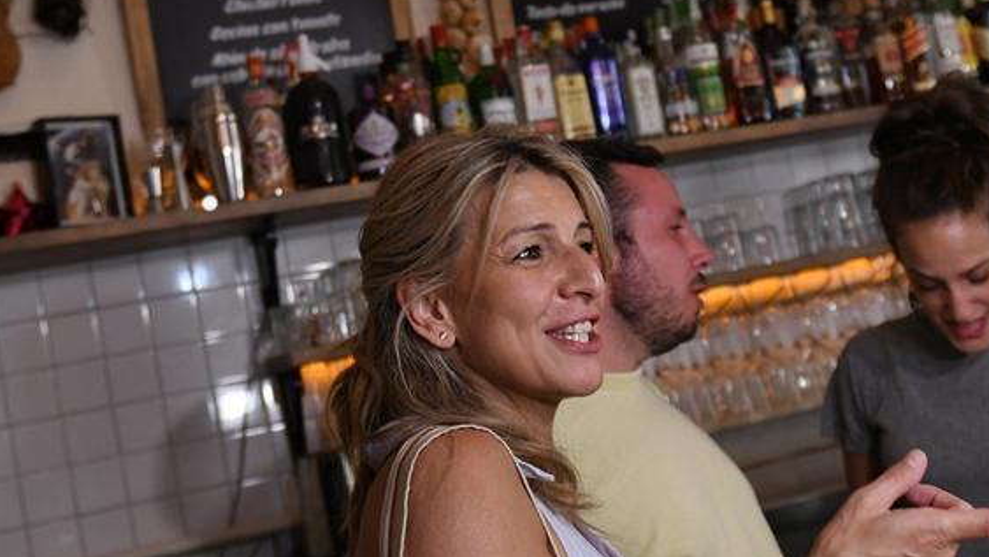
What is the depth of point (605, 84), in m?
3.902
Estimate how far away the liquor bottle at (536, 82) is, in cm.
380.9
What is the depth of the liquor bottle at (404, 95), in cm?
376.8
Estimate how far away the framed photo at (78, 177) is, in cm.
349.8
